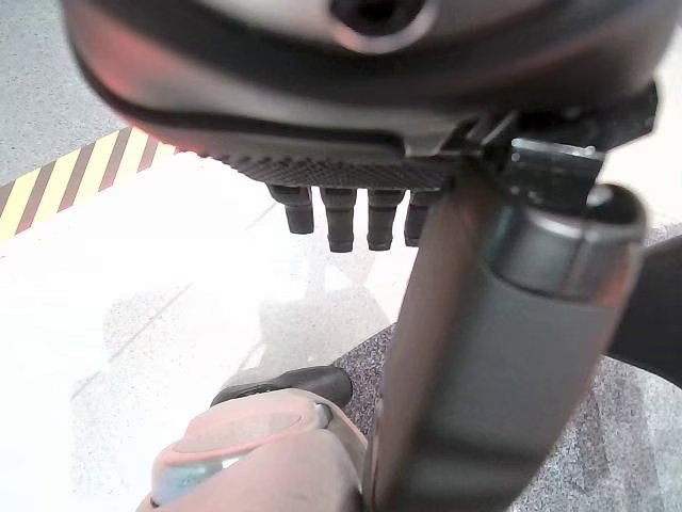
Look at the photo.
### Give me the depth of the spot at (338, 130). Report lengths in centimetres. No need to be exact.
~6 centimetres

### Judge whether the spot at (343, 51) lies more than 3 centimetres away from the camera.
yep

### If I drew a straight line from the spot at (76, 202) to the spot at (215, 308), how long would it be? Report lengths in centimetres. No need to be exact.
~27 centimetres

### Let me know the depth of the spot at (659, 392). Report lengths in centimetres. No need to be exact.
~62 centimetres

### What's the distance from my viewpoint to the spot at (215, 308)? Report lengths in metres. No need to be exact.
~0.50 metres

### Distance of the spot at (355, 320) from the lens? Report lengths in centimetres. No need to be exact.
~53 centimetres

